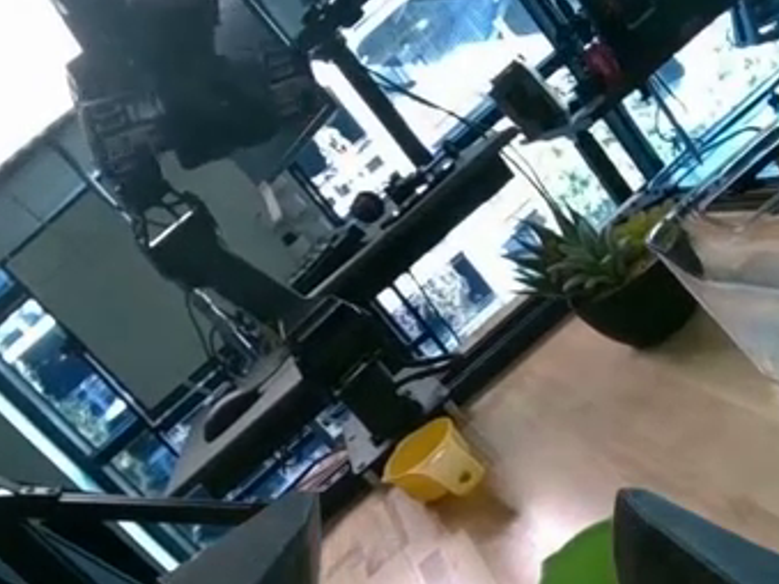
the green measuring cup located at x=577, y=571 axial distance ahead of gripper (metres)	0.23
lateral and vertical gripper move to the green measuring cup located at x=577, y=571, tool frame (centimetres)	right by 8, down by 16
